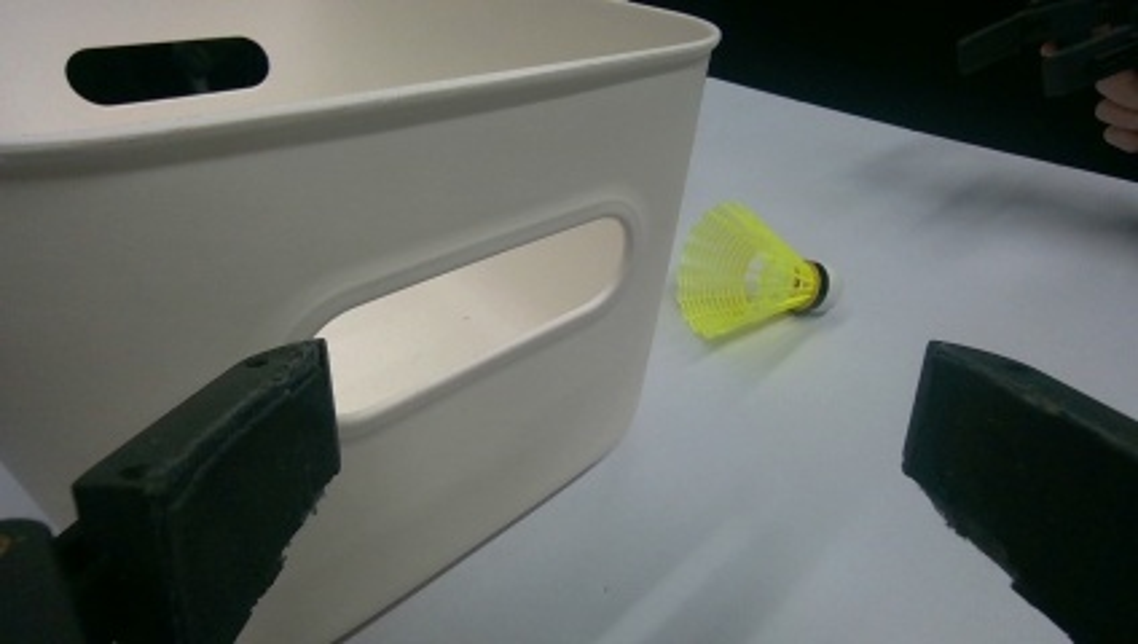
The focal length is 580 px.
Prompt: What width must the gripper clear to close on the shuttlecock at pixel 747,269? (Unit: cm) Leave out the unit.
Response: 6.0

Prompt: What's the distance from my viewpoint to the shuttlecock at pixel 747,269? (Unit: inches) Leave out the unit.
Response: 11.5

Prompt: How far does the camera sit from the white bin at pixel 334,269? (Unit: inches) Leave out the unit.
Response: 4.1

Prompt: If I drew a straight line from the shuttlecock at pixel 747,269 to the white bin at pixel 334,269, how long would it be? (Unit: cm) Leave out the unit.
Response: 23.0

